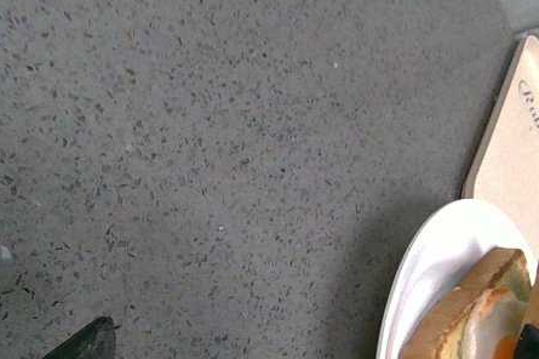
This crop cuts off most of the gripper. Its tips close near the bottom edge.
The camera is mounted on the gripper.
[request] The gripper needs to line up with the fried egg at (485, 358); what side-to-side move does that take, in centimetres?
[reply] right by 10.7
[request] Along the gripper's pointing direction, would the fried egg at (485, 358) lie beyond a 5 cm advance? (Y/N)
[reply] Y.
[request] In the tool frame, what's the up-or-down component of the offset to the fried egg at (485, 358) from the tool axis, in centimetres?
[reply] down by 10.9
